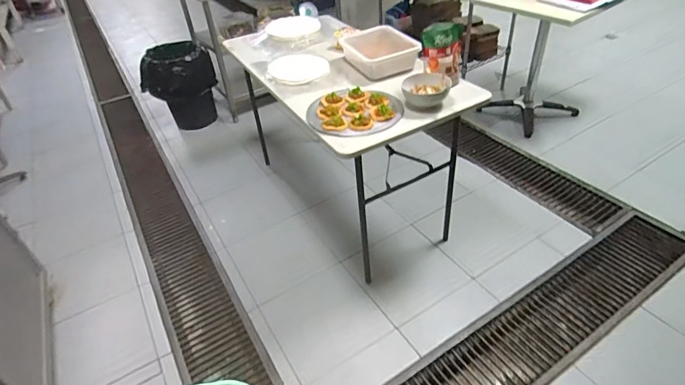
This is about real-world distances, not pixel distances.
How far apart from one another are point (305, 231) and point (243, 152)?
3.388 ft

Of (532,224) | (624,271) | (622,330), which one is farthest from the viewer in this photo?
(532,224)

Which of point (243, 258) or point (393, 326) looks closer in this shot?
point (393, 326)

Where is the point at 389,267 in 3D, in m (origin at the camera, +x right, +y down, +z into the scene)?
(0.214, 0.344, 1.853)

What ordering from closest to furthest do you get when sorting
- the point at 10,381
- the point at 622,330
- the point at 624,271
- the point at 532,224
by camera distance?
the point at 10,381, the point at 622,330, the point at 624,271, the point at 532,224

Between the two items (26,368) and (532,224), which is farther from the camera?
(532,224)

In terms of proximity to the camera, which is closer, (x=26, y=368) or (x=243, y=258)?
(x=26, y=368)

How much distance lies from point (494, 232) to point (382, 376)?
1062 millimetres

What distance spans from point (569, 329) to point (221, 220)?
174.9cm

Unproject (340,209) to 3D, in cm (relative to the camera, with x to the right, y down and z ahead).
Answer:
(-1.1, 9.7, 225.2)

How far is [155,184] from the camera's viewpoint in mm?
2629

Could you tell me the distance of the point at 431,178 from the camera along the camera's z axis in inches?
82.14

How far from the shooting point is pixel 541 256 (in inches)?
78.14

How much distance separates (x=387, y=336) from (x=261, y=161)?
1.532m

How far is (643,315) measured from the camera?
1.599 meters

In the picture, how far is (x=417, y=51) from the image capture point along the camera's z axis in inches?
63.43

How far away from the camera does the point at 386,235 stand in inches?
83.19

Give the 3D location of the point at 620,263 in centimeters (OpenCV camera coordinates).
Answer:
(128.5, 33.0, 186.7)

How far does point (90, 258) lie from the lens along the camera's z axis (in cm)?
212.9

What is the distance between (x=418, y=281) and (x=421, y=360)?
15.11 inches

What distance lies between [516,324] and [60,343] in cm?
192.3

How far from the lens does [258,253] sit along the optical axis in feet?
6.622

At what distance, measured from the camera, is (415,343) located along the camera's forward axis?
1565 mm
